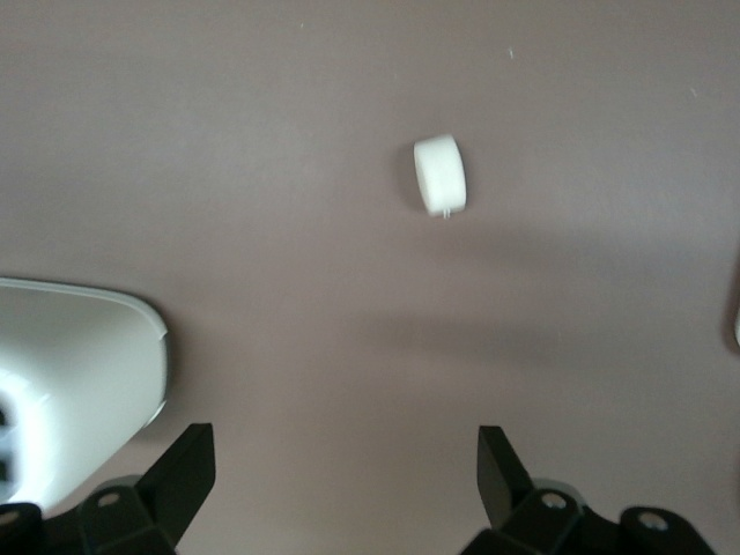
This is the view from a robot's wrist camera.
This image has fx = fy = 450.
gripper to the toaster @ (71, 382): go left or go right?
left
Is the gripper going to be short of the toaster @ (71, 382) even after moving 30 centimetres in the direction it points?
nope
